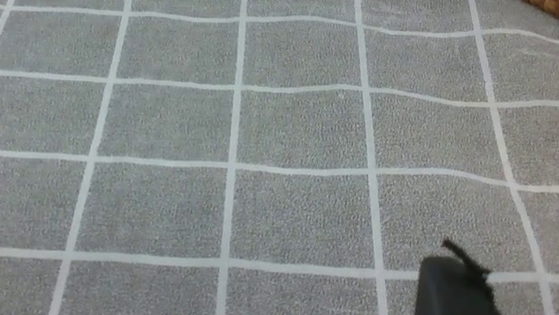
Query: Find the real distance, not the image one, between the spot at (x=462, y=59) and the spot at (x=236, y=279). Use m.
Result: 0.136 meters
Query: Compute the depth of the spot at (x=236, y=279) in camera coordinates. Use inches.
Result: 9.5 inches
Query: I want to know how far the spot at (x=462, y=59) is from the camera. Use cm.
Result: 31.5 centimeters
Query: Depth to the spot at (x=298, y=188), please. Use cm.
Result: 26.5 centimeters
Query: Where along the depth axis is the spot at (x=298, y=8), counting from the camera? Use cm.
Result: 33.4 centimeters
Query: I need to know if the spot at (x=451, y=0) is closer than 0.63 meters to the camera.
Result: yes
